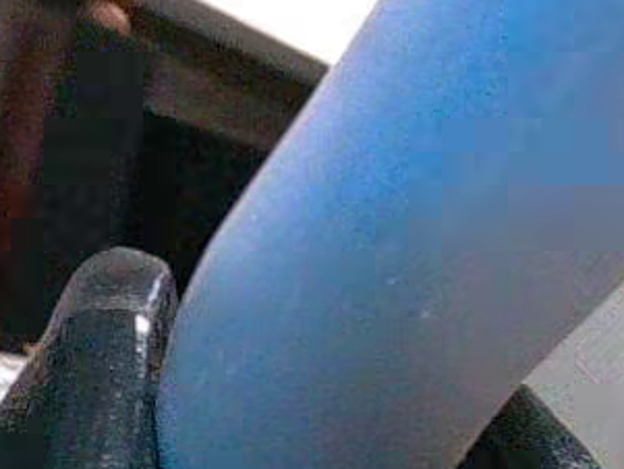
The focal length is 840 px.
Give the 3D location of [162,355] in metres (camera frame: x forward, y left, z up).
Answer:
(0.071, 0.013, -0.010)

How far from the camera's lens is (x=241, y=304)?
0.199ft

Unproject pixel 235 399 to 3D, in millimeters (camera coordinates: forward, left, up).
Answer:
(60, 6, -12)

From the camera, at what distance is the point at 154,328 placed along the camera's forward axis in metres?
0.07

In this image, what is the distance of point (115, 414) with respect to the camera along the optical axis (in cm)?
6.0

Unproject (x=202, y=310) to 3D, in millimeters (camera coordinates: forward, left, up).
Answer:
(64, 8, -6)

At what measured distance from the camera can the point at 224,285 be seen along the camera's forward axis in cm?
6.2

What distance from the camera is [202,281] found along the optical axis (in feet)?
0.21

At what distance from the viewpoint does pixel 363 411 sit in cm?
6.0

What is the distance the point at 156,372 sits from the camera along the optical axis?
68 millimetres

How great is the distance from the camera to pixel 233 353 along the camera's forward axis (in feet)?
0.20

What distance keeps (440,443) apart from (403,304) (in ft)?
0.04

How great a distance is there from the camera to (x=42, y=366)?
0.217 feet

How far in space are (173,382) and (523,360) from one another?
2.5 centimetres
